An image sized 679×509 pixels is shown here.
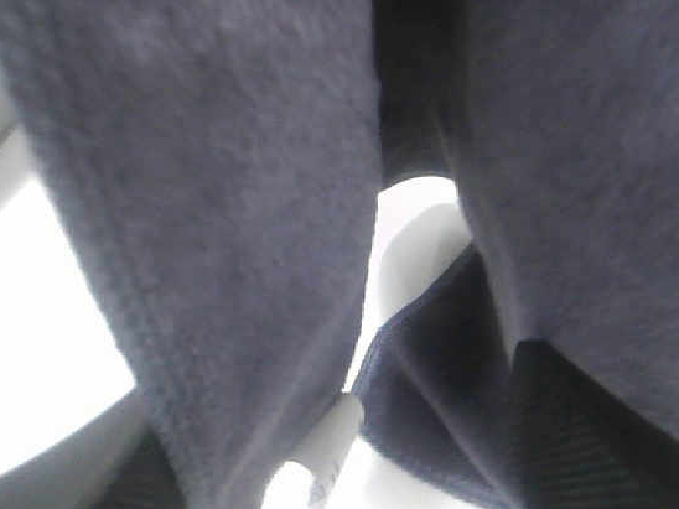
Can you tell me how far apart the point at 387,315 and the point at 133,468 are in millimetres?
168

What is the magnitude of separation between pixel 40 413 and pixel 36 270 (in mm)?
71

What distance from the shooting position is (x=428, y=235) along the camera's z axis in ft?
0.866

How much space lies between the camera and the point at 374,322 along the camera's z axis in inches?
9.59

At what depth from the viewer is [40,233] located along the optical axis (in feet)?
0.988

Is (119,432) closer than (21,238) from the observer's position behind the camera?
Yes

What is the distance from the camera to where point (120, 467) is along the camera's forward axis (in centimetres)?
7.9

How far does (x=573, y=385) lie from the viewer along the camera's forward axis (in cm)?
9.7

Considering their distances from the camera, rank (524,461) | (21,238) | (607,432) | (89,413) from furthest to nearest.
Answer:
(21,238)
(89,413)
(524,461)
(607,432)

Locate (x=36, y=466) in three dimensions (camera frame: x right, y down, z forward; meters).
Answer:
(-0.036, 0.025, 0.078)

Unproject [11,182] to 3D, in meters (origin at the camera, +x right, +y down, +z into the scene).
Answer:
(-0.166, -0.037, 0.323)

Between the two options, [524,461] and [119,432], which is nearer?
[119,432]

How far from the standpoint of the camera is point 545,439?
102 mm

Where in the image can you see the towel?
(213,197)

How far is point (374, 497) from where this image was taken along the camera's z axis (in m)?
0.207

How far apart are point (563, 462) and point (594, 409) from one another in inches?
0.42

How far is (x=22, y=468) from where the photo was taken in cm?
7.7
